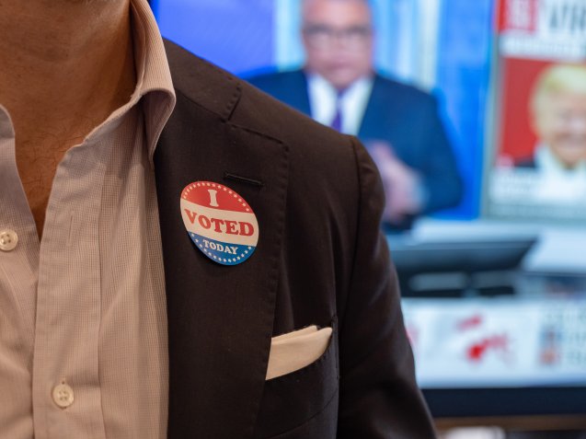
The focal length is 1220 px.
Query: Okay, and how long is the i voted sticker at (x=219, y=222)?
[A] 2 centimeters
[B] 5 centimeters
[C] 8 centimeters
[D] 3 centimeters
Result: [B] 5 centimeters
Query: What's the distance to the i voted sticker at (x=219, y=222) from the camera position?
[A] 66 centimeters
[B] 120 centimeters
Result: [A] 66 centimeters
